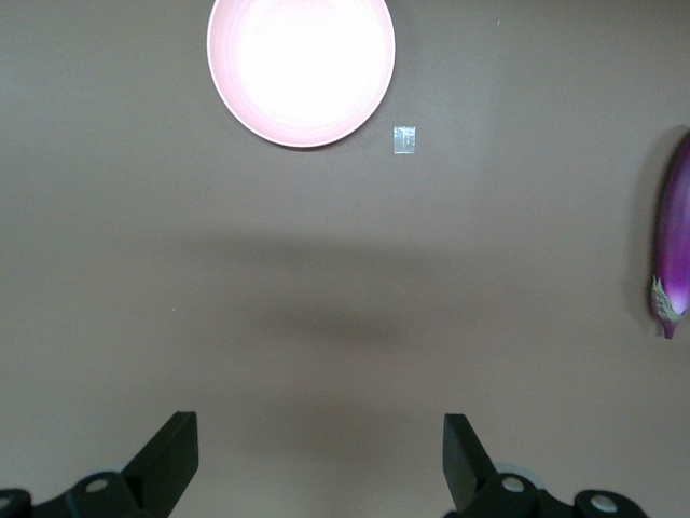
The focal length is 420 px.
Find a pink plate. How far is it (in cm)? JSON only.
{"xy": [301, 66], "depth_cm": 45.7}
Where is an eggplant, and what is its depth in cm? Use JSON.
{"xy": [674, 254], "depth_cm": 47.7}
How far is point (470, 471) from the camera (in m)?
0.115
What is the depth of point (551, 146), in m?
0.476
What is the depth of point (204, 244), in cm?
50.1
